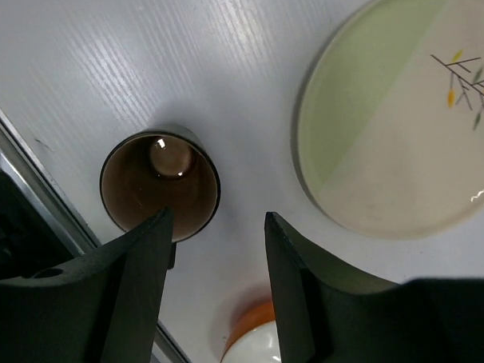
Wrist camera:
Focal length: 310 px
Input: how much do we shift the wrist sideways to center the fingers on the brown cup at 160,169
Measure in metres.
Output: 0.052 metres to the left
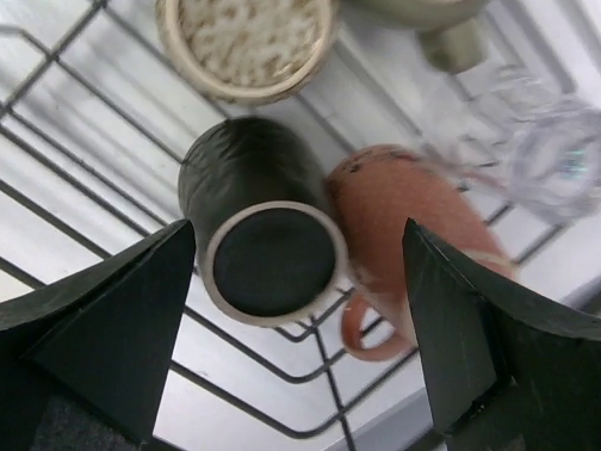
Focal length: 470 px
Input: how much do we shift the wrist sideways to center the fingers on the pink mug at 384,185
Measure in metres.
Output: 0.035 metres to the right
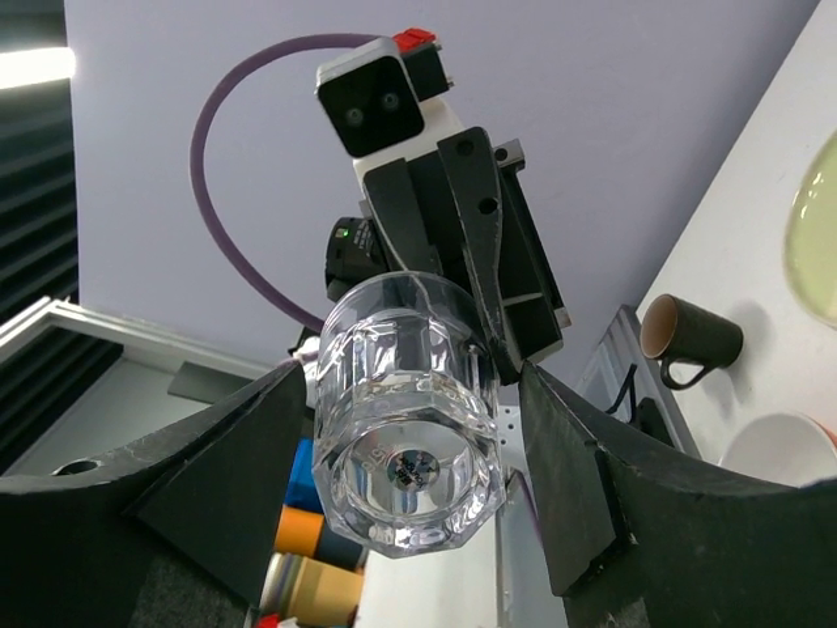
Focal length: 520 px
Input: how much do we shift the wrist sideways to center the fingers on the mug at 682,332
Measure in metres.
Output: 0.247 metres to the right
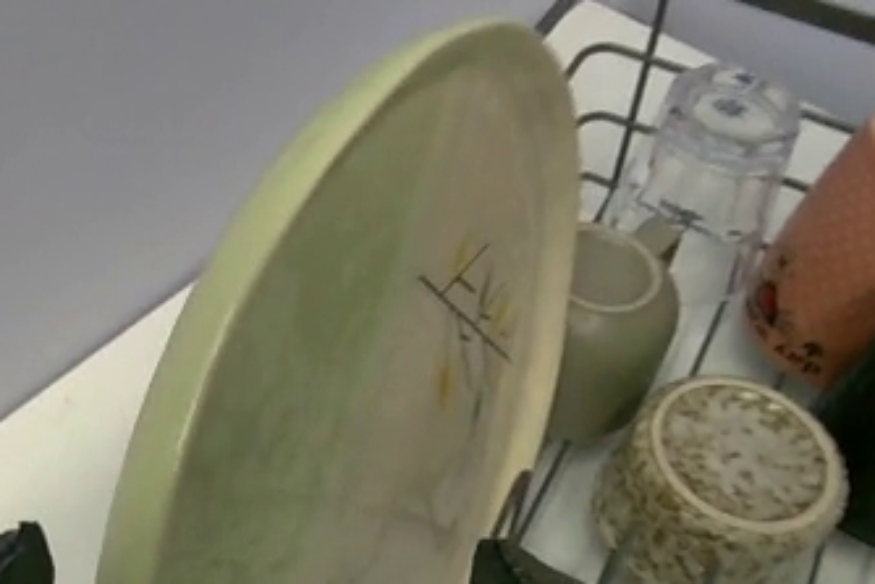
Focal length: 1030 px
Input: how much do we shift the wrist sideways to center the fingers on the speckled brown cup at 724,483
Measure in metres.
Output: 0.133 metres to the right
